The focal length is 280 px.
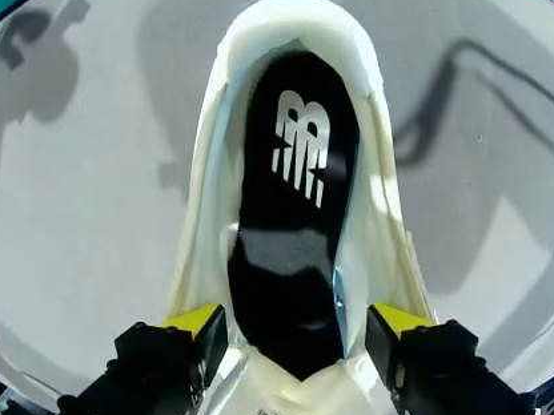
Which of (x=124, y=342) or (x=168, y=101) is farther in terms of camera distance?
(x=168, y=101)

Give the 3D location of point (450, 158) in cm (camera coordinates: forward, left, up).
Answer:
(18.4, -13.2, 3.7)

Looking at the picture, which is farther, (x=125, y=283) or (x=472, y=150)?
(x=125, y=283)

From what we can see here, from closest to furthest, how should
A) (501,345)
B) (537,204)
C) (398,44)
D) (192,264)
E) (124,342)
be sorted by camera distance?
(124,342) → (192,264) → (398,44) → (537,204) → (501,345)

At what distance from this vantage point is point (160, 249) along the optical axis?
0.203 meters

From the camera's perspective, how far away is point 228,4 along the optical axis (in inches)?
6.43

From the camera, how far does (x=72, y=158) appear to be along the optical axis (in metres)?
0.189

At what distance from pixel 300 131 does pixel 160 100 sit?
10.9 cm

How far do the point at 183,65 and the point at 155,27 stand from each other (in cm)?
4.5

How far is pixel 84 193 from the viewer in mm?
195

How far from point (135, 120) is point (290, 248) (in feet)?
0.475

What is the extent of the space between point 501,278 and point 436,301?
0.263ft

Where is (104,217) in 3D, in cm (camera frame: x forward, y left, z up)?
(19.9, 14.0, -0.8)

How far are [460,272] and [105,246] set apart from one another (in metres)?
0.303

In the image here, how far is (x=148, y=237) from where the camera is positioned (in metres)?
0.202

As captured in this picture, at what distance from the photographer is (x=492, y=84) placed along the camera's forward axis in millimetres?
168

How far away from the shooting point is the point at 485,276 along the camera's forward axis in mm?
205

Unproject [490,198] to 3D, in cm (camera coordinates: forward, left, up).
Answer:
(19.0, -18.0, 0.7)

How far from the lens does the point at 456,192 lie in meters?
0.189

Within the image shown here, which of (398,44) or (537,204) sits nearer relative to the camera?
(398,44)

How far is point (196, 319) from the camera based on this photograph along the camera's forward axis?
0.293ft

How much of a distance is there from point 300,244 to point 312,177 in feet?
0.118

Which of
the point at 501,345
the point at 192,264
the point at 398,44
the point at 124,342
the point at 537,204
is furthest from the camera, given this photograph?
the point at 501,345
